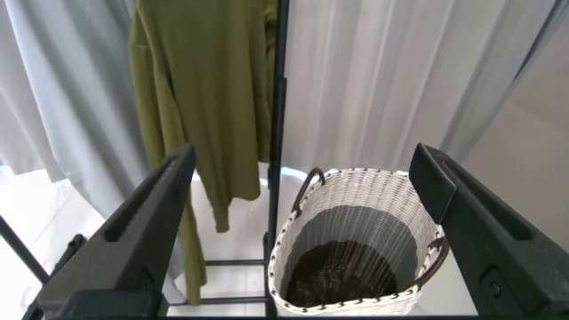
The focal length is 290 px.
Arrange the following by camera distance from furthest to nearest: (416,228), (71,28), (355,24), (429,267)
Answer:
(355,24), (416,228), (429,267), (71,28)

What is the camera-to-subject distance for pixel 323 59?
116.5cm

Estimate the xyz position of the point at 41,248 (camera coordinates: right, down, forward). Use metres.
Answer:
(-0.901, 0.333, 1.046)

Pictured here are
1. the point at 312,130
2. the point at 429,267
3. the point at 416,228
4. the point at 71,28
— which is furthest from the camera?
the point at 312,130

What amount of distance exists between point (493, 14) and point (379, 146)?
2.281 ft

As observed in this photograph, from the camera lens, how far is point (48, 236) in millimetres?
1090

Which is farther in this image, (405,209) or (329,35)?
(329,35)

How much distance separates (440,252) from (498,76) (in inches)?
43.94

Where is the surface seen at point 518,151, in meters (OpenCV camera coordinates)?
(0.963, -0.030, 1.155)

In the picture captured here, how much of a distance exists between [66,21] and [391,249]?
39.05 inches

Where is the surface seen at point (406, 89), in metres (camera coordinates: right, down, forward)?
(0.549, -0.310, 1.268)

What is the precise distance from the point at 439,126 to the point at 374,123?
34.2 cm

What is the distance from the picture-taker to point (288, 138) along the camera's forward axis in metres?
1.395

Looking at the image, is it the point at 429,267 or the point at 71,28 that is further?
the point at 429,267

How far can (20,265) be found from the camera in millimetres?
985

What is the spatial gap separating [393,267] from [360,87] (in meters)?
0.738

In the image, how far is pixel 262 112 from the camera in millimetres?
624

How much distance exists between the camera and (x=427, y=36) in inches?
44.41

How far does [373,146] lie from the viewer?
145.3 centimetres

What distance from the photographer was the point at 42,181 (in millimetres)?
1302

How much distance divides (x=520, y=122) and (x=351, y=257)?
34.90 inches

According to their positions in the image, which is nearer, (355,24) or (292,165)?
(355,24)

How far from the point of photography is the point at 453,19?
3.607ft
